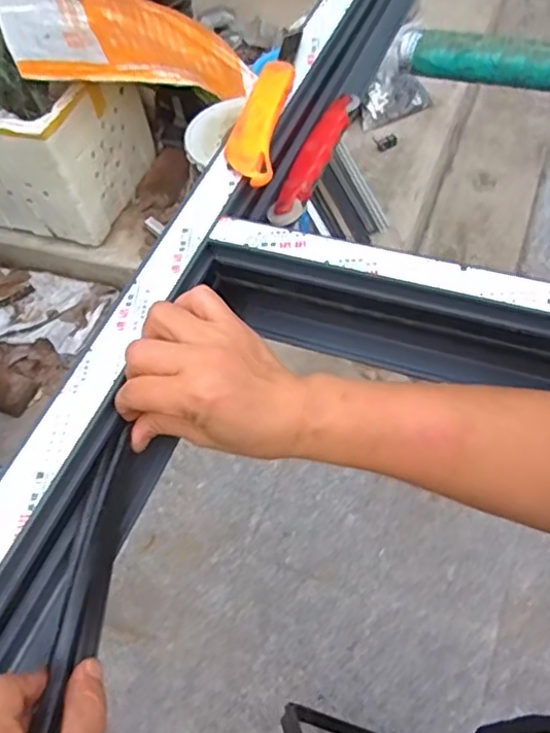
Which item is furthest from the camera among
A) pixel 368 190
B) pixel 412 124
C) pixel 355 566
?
pixel 412 124

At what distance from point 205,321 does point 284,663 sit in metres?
1.16

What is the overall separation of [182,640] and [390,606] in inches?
18.95

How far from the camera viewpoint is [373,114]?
2.07 meters

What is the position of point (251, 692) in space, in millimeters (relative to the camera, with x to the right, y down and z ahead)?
(-49, 695, 1282)

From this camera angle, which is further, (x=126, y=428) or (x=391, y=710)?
(x=391, y=710)

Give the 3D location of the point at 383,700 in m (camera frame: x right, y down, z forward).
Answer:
(0.226, 0.694, 1.248)

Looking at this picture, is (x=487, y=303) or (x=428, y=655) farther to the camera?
(x=428, y=655)

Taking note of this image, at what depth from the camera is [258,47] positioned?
236.4cm

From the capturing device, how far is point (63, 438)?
38.1cm

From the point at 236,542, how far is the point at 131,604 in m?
0.30

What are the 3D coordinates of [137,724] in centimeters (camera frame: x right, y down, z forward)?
(-29.8, 77.5, 129.9)

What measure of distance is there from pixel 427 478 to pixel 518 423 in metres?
0.07

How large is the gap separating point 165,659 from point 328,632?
377 millimetres

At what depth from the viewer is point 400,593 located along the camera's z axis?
136.8 cm

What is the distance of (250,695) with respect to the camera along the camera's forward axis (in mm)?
1279

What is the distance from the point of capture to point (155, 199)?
1928 millimetres

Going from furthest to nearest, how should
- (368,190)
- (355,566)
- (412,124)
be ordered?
(412,124) > (368,190) > (355,566)

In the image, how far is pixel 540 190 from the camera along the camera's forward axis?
201.7 centimetres

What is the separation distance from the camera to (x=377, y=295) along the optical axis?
44.0 centimetres

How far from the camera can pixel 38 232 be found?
6.308 feet

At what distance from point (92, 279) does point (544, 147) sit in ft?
5.05

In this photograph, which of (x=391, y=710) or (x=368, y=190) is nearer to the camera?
(x=391, y=710)
